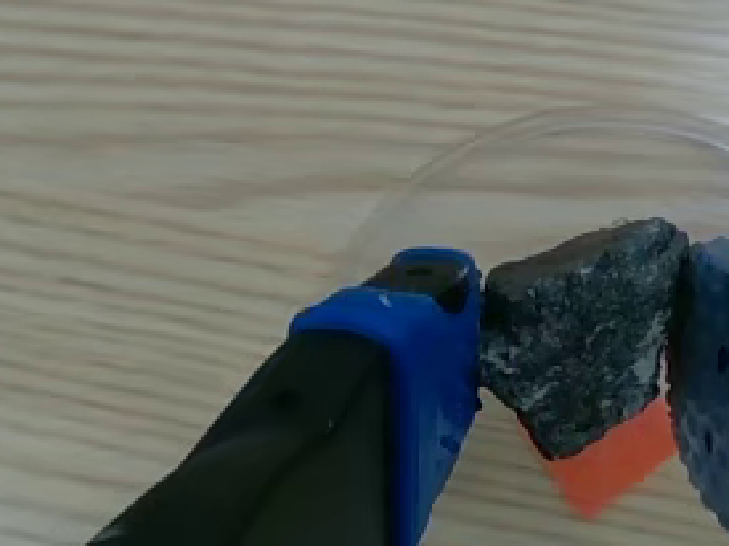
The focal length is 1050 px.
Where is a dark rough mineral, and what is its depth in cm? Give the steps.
Position in the image: (576, 311)
Opposite edges: (482, 380), (668, 309)
Apparent span = √((668 − 482)² + (380 − 309)²) = 199 px
Actual span ≈ 2.6 cm
Distance = focal length × actual span ÷ apparent span = 1050 × 2.6 ÷ 199 = 13.7 cm
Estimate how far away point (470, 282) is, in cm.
13.0
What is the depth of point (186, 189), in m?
0.166
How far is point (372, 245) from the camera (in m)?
0.164
